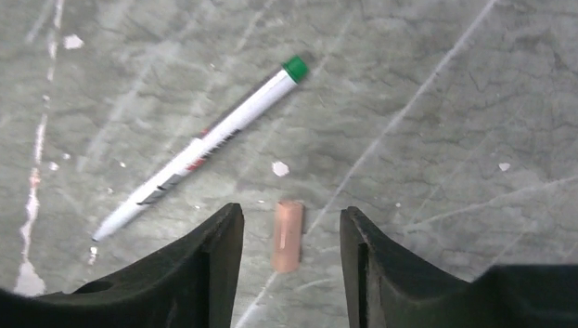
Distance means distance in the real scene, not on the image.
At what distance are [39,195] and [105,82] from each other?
67mm

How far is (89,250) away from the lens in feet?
0.67

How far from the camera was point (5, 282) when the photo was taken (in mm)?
214

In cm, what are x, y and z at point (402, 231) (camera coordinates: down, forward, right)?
(3.1, 17.9, 5.1)

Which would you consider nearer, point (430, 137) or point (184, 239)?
point (184, 239)

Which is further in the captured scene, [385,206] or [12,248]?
[12,248]

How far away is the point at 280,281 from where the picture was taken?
7.53 inches

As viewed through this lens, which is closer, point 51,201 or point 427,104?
point 427,104

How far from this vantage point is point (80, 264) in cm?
20.6

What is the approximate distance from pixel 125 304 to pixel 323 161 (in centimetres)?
12.6

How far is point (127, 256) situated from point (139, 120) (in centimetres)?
6.8

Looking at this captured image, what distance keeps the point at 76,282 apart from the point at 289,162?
127mm

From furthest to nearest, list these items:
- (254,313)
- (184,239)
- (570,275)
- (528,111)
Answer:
1. (254,313)
2. (528,111)
3. (184,239)
4. (570,275)

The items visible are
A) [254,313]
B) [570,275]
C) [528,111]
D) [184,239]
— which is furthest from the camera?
[254,313]

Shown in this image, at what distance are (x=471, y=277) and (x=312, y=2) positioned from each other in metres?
0.14

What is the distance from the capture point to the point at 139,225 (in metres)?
0.20

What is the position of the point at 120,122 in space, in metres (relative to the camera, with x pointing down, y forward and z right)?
(-0.020, 0.192, -0.079)

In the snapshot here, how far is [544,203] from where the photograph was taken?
0.553ft

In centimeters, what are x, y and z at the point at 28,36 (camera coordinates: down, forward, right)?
(-5.9, 19.2, -12.2)

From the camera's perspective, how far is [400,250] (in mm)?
96

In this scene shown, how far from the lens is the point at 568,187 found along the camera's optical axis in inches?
6.54

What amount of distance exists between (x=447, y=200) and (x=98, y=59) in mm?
171

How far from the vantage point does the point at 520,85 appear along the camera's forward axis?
16.3 centimetres
